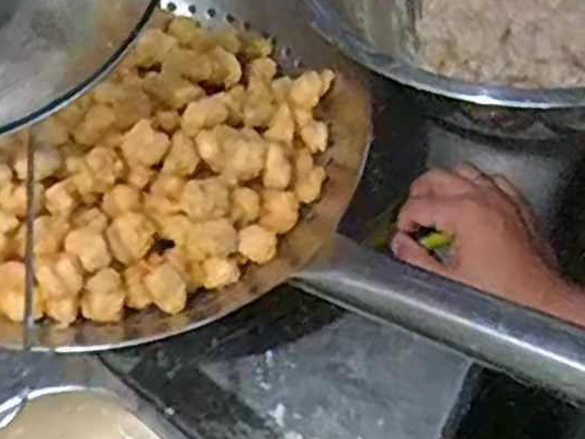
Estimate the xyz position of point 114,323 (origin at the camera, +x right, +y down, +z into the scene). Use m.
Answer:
(-0.095, 0.056, 0.464)

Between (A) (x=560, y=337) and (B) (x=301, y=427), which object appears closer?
(A) (x=560, y=337)

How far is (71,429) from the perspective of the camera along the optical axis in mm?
474

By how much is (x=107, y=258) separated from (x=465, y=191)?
8.53 inches

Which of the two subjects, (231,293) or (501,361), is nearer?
(501,361)

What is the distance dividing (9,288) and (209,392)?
13.6cm

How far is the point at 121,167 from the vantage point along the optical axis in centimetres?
47.9

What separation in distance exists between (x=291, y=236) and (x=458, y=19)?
231 millimetres

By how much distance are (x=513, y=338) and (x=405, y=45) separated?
1.144 feet

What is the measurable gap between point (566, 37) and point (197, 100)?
0.25 meters

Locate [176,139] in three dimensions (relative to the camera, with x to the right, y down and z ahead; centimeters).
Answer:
(-6.6, -4.6, 48.2)

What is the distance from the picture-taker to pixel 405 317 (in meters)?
0.39

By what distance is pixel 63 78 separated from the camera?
0.53 metres

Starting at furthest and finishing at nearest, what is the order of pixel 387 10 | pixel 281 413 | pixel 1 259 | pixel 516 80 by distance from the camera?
pixel 387 10, pixel 516 80, pixel 281 413, pixel 1 259

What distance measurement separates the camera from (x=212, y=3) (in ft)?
1.90

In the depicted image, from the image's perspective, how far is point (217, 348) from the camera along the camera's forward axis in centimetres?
54.1

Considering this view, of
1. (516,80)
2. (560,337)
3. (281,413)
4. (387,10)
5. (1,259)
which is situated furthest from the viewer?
(387,10)

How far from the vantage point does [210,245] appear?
0.47 metres

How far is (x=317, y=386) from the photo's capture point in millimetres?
515

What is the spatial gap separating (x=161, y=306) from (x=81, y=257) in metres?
0.05

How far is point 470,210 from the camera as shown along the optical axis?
1.611 feet

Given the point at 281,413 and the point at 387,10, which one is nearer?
the point at 281,413

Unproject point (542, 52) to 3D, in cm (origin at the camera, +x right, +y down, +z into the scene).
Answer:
(17.1, -11.4, 54.6)
